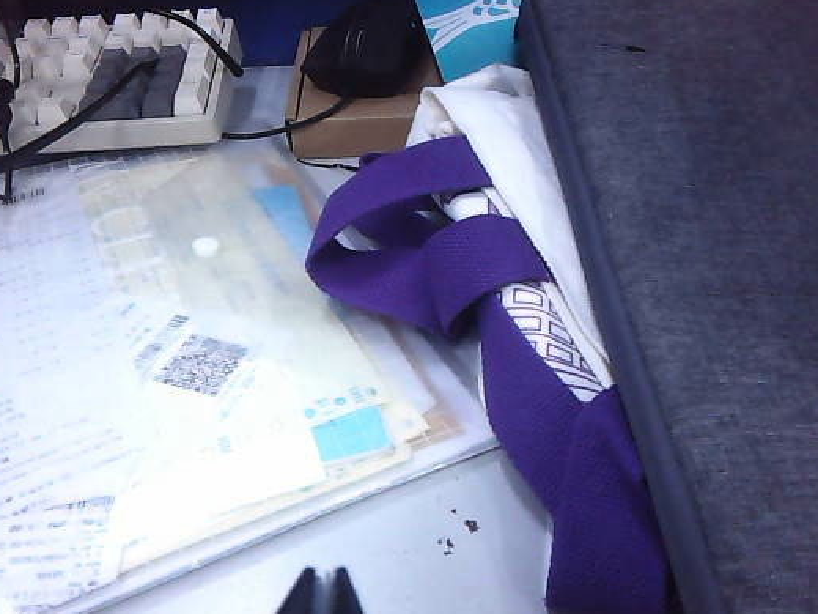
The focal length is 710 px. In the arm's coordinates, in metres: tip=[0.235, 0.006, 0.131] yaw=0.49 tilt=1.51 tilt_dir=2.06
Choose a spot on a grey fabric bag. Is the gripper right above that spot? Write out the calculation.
Grey fabric bag: pixel (727, 233)
Spot straight below the gripper: below the image
Gap right in the image ≈ 0.121 m
Gap up in the image ≈ 0.161 m
Image right, in the arm's axes = (cos(yaw), sin(yaw)) = (cos(0.49), sin(0.49)) = (0.882, 0.471)
Image up, in the arm's axes = (-sin(yaw), cos(yaw)) = (-0.471, 0.882)
Move = gap right × image right + gap up × image up = 0.121 × (0.882, 0.471) + 0.161 × (-0.471, 0.882) = (0.031, 0.199) m
New position = tip + move = (0.235, 0.006) + (0.031, 0.199) = (0.266, 0.205) m
Length of the move = √(0.031² + 0.199²) = 0.201 m
Lined up (within 0.02 m)? 0.201 ≥ 0.02, so no
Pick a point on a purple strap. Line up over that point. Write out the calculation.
Purple strap: pixel (507, 343)
Spot straight below the gripper: below the image
Gap right in the image ≈ 0.044 m
Gap up in the image ≈ 0.138 m
Image right, in the arm's axes = (cos(yaw), sin(yaw)) = (cos(0.49), sin(0.49)) = (0.882, 0.471)
Image up, in the arm's axes = (-sin(yaw), cos(yaw)) = (-0.471, 0.882)
Move = gap right × image right + gap up × image up = 0.044 × (0.882, 0.471) + 0.138 × (-0.471, 0.882) = (-0.026, 0.142) m
New position = tip + move = (0.235, 0.006) + (-0.026, 0.142) = (0.209, 0.148) m
Length of the move = √((-0.026)² + 0.142²) = 0.144 m
Lined up already (within 0.02 m)? 0.144 ≥ 0.02, so no
